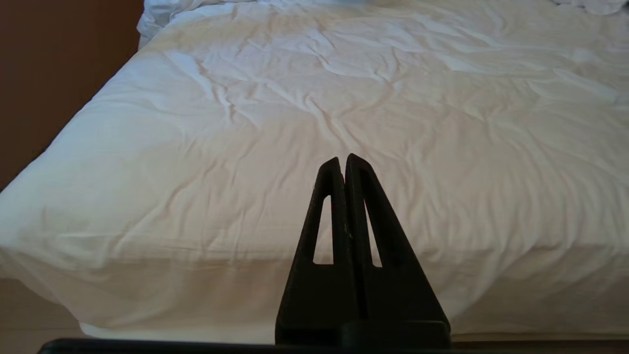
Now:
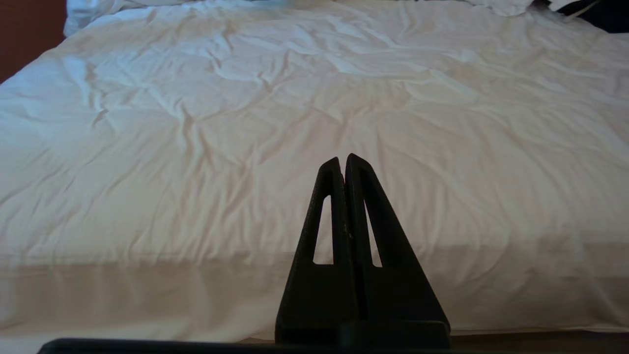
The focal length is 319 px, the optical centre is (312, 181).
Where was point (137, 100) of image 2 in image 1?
[263, 95]
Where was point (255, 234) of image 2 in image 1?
[445, 232]
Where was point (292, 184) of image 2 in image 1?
[466, 181]
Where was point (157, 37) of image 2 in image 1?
[249, 32]
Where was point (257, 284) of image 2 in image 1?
[438, 282]
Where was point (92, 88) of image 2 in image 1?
[212, 82]
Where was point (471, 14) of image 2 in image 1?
[561, 13]
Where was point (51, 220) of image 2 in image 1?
[227, 214]
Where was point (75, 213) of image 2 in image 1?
[249, 208]
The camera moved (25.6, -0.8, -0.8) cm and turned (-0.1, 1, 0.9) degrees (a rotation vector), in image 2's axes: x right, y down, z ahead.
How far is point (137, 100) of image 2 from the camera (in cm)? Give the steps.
Match in image 1: (263, 95)
Lens distortion: small
Without the rotation = (263, 95) rotated by (0.1, -1, -0.9) degrees = (256, 95)
Shift in x = 256 - 137 = 119 px
Pixels from centre = 256 - 312 = -56 px
Depth = (focal length × move right - pixels from centre × move ahead) / shift = (319 × 25.6 - (-56) × (-0.8)) / 119 = (8166.4 - 44.8) / 119 = 8121.6 / 119 = 68.2 cm
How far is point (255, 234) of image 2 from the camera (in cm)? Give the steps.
Match in image 1: (445, 232)
Lens distortion: small
Without the rotation = (445, 232) rotated by (0.1, -1, -0.9) degrees = (439, 229)
Shift in x = 439 - 255 = 184 px
Pixels from centre = 439 - 312 = 127 px
Depth = (focal length × move right - pixels from centre × move ahead) / shift = (319 × 25.6 - 127 × (-0.8)) / 184 = (8166.4 - (-101.6)) / 184 = 8268 / 184 = 44.9 cm
